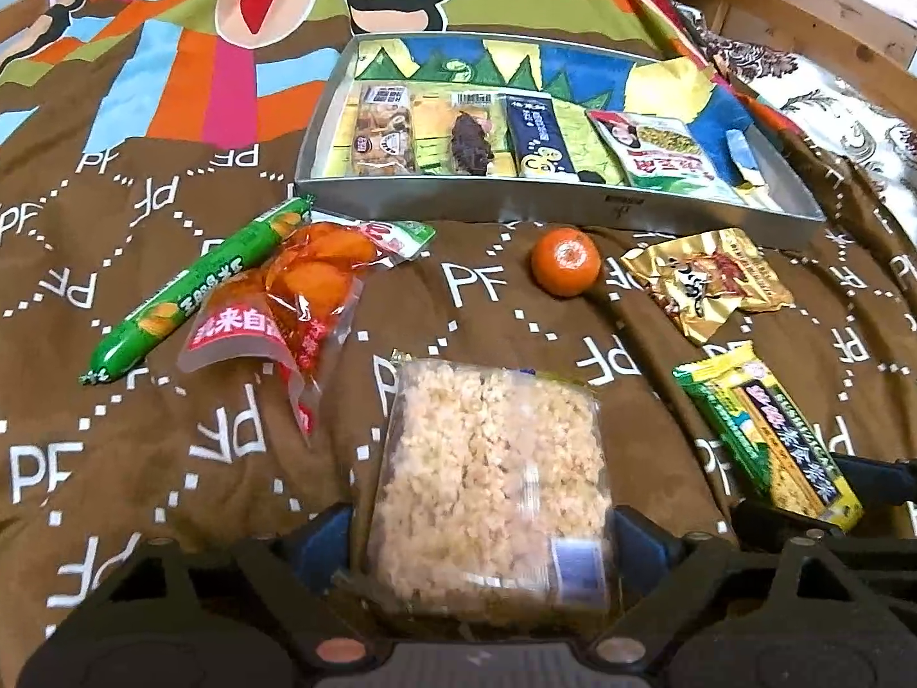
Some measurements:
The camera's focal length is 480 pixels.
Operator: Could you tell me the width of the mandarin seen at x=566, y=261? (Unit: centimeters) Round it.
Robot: About 4 cm.
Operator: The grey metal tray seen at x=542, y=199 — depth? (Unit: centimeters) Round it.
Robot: About 25 cm.
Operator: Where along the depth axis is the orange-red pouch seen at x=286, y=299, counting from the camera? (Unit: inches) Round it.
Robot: About 7 in.
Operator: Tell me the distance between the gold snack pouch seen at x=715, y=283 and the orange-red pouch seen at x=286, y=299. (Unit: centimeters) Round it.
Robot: About 22 cm.
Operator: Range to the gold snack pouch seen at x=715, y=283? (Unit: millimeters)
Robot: About 238 mm.
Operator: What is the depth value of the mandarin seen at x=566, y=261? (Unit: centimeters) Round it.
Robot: About 22 cm.
